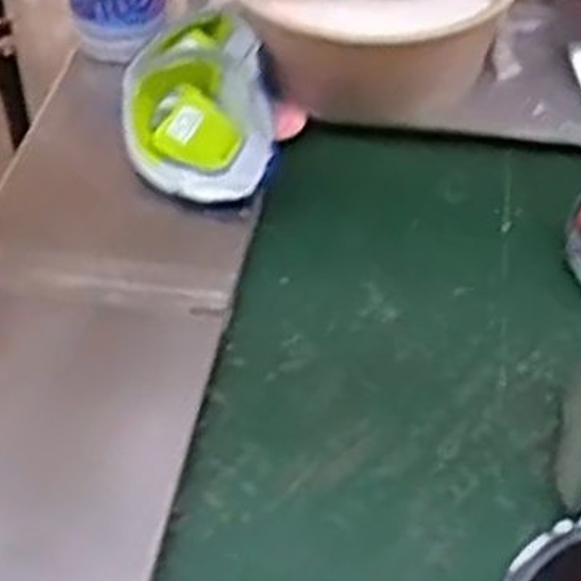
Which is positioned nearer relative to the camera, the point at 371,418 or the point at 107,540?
the point at 107,540

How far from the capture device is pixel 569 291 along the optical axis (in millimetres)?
1084

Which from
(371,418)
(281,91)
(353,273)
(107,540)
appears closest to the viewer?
(107,540)

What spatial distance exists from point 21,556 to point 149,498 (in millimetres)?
98

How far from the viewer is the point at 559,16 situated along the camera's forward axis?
1.360 metres

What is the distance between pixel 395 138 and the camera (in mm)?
1222

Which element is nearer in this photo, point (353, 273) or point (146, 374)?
point (146, 374)

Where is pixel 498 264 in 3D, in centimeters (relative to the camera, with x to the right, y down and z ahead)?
(19.3, -2.4, 111.1)

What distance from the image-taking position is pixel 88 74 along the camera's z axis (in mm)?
1293

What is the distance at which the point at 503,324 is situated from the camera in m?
1.052

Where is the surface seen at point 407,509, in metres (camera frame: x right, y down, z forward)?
(0.088, 0.164, 0.910)

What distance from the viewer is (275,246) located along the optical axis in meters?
1.106

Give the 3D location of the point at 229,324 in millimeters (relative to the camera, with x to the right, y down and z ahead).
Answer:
(-52, 29, 1042)

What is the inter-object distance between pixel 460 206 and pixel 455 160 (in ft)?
0.200

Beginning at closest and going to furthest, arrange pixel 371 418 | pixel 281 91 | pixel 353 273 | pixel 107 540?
pixel 107 540
pixel 371 418
pixel 353 273
pixel 281 91

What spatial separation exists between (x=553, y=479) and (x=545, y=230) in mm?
295

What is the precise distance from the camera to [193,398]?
0.972 metres

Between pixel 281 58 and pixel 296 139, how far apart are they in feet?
0.271

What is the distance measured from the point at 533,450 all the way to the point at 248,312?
0.277m

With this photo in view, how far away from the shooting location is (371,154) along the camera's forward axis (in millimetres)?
1196

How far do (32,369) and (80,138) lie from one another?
0.360 meters

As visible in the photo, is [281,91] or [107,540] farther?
[281,91]

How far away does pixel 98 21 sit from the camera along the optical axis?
125.1 centimetres
